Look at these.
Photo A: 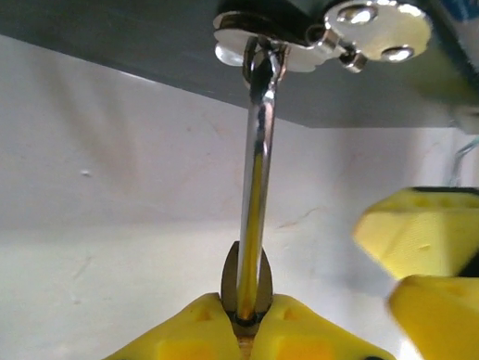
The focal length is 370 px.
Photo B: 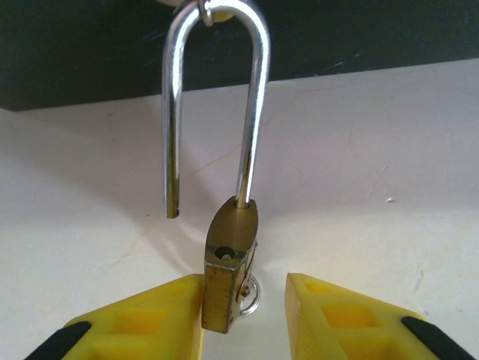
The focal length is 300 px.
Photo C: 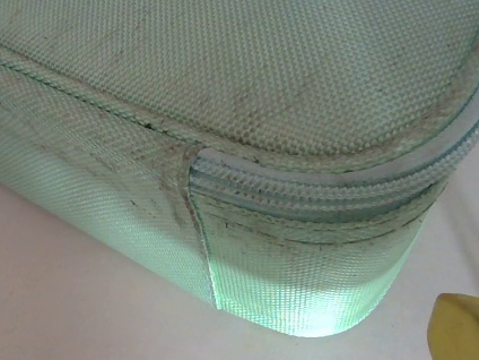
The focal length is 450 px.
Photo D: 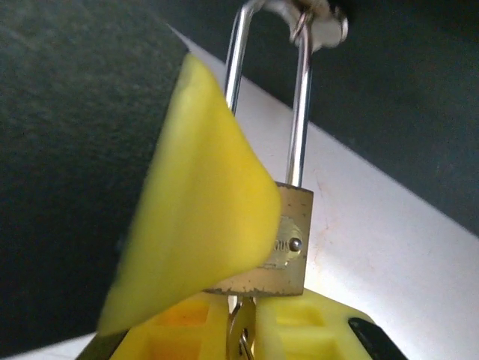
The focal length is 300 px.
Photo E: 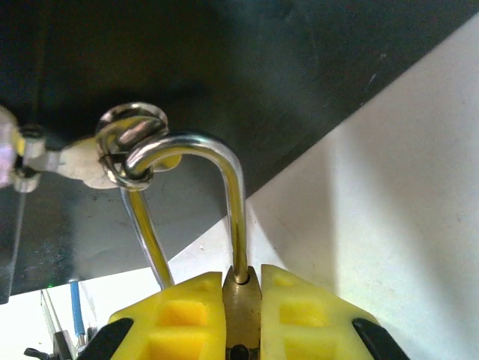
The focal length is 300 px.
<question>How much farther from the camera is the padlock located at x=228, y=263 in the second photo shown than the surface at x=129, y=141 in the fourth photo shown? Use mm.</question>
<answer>43 mm</answer>
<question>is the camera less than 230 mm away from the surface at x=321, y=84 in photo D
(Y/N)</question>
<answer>Y</answer>
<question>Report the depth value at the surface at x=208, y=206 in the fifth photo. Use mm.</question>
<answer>approx. 112 mm</answer>
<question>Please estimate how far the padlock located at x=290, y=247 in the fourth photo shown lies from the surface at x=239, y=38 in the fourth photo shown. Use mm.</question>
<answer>approx. 57 mm</answer>
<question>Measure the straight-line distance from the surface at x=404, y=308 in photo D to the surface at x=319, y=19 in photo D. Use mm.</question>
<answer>approx. 107 mm</answer>
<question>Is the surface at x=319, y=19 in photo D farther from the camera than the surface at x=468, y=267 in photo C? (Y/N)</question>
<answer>N</answer>
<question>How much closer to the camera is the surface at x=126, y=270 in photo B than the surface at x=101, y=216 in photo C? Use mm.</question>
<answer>32 mm</answer>
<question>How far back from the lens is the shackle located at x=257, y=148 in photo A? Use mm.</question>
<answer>approx. 70 mm</answer>
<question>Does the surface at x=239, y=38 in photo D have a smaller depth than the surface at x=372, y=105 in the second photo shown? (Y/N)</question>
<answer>Y</answer>
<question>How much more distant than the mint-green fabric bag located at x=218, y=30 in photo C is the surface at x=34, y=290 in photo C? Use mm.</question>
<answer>approx. 55 mm</answer>
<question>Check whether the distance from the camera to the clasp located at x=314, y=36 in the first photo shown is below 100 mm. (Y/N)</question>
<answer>Y</answer>
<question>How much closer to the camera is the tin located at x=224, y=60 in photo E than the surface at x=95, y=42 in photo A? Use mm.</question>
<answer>25 mm</answer>
